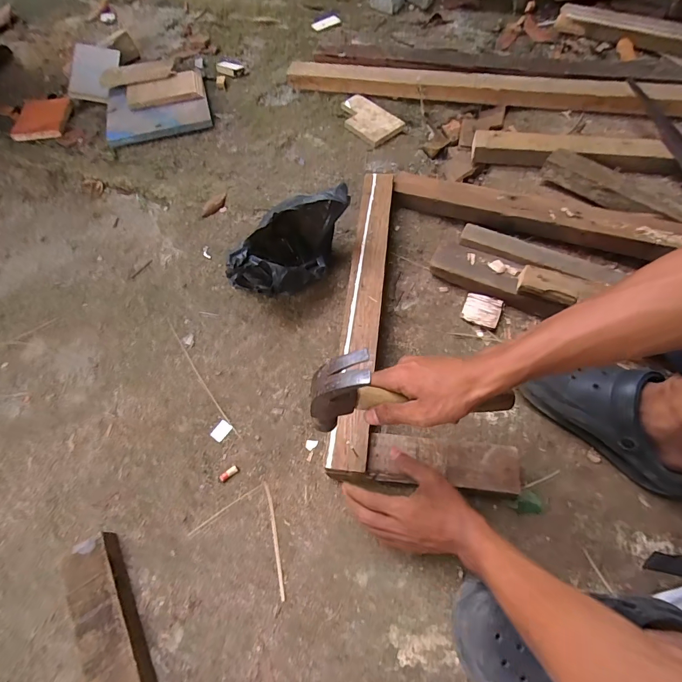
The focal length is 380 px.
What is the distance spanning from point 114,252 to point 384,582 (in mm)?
770

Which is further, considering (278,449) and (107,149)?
(107,149)

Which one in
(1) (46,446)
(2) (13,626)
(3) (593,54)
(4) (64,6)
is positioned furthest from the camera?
(4) (64,6)

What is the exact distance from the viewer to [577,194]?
2.449 ft

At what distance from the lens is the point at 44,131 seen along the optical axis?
917mm

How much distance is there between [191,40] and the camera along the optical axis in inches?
43.09

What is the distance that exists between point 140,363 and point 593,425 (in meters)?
0.70

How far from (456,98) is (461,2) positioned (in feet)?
1.59

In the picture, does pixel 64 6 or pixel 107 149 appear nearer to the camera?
pixel 107 149

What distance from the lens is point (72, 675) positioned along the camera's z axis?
46.2cm

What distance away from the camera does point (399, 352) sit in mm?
632

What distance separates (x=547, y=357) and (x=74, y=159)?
1052 millimetres

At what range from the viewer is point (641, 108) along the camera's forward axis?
873 mm

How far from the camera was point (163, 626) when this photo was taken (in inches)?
18.82

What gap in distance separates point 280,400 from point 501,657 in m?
0.41

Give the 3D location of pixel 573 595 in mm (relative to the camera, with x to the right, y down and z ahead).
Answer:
(184, 201, 299)

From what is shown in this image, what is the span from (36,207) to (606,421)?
1.14m

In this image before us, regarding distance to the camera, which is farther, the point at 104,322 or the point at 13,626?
the point at 104,322

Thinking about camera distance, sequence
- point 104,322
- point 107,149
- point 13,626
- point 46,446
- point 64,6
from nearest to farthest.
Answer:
point 13,626, point 46,446, point 104,322, point 107,149, point 64,6

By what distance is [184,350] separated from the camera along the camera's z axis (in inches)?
25.73

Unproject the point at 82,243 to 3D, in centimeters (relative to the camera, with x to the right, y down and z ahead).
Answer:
(-53.6, -20.2, 78.5)

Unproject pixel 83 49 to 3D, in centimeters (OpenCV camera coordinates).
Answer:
(-66.1, -75.0, 97.3)

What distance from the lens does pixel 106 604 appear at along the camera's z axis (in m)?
0.46
